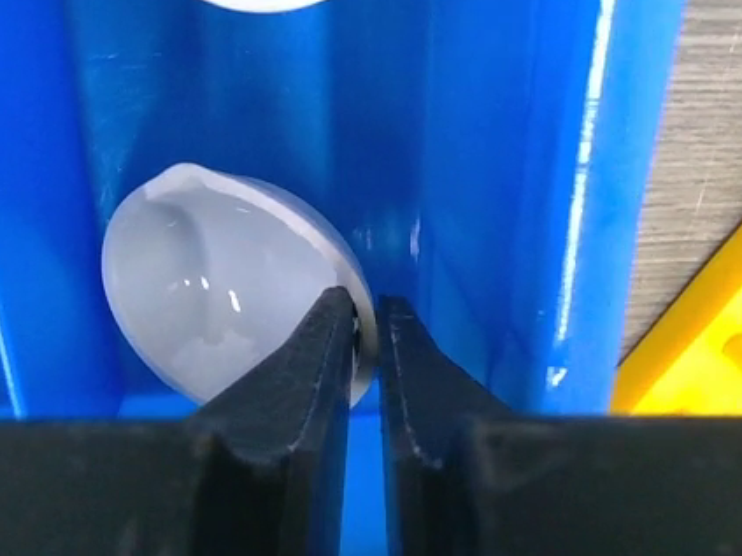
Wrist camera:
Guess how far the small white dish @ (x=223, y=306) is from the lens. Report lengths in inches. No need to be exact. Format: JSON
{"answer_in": 6}
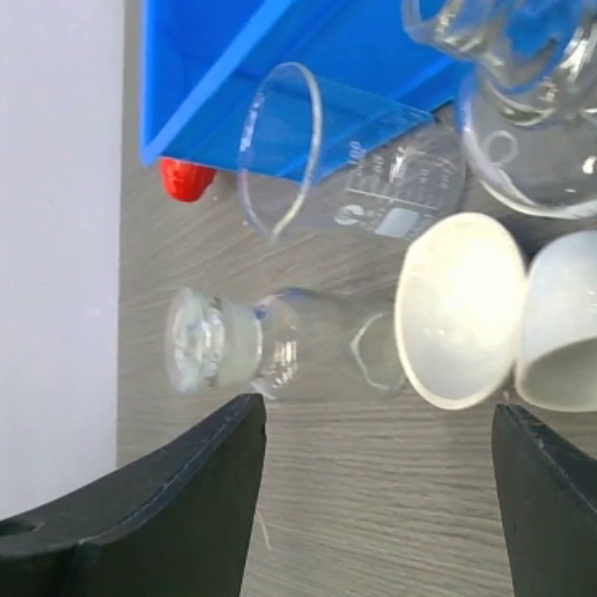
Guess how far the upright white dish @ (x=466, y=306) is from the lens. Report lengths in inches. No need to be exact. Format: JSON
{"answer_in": 9}
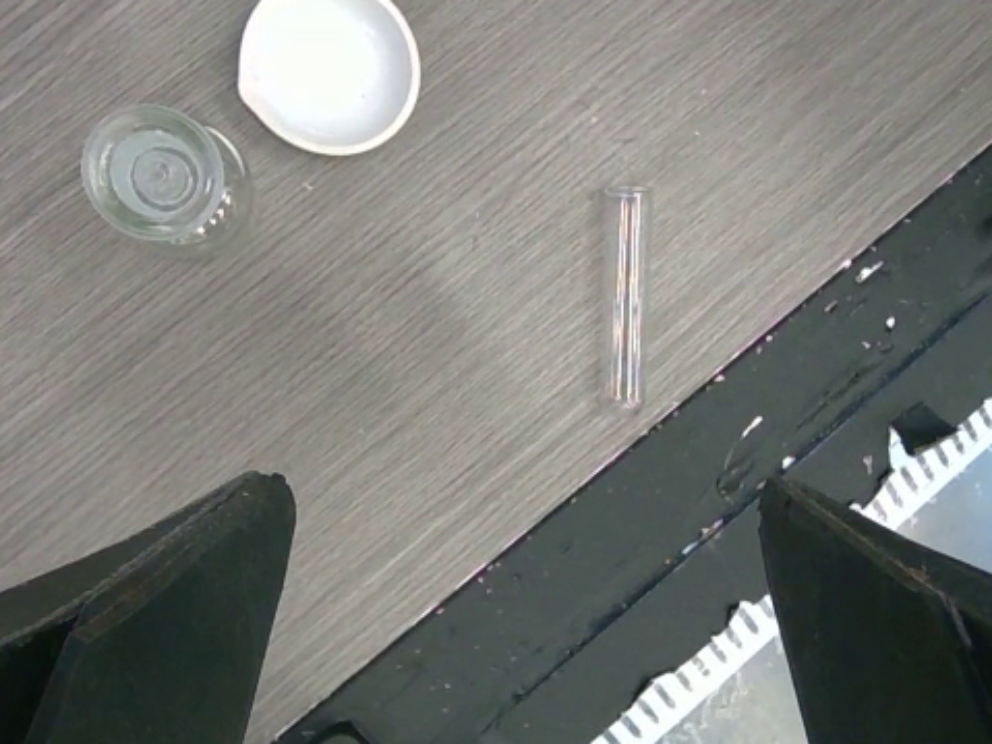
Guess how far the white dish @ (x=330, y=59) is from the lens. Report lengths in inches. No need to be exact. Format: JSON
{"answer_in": 12}
